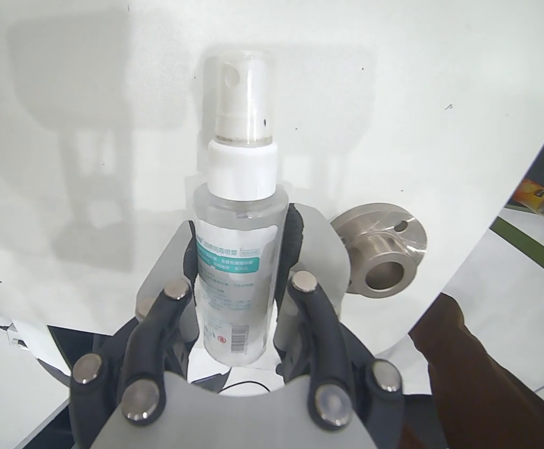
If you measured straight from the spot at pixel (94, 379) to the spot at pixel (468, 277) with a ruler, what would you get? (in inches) 50.9
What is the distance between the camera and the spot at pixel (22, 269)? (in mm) 141
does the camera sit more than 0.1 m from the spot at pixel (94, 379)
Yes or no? no
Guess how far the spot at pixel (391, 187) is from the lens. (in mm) 130
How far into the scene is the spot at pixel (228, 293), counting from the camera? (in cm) 10.5
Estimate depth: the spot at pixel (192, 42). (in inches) 3.7
